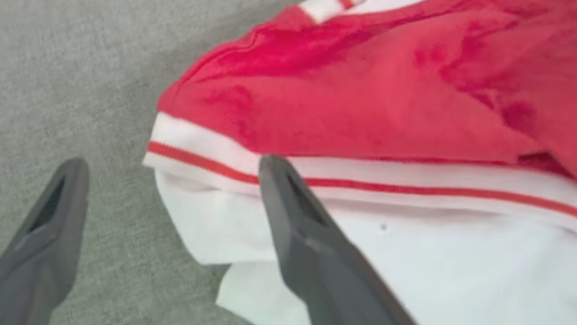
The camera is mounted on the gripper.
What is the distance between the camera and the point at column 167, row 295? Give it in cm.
~16.8 centimetres
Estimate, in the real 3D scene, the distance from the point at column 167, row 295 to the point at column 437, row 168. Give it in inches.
~4.5 inches
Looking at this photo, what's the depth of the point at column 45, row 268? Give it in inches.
~2.8 inches
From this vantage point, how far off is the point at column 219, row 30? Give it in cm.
~20.9 centimetres
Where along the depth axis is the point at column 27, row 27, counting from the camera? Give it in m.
~0.184 metres
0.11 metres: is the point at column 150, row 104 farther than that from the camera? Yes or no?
Yes
